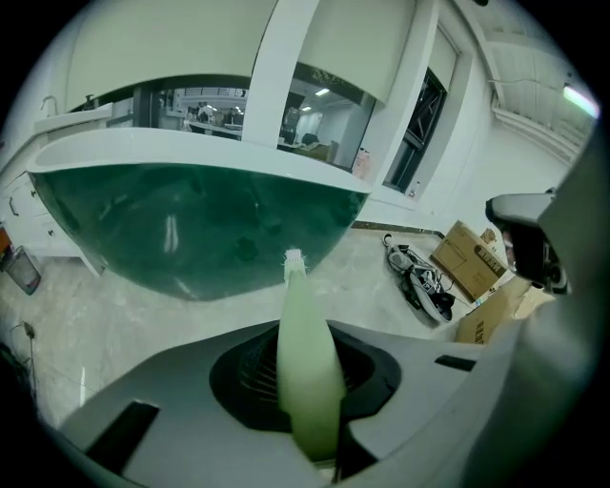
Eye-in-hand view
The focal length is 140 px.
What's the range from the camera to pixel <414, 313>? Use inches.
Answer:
29.0 in
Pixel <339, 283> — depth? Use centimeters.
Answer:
79.1 cm
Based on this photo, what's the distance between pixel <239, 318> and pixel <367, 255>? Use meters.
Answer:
0.950 m
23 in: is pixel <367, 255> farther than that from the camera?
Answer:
yes
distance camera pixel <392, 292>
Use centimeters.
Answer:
83.3 cm
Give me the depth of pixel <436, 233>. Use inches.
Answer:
85.3 in
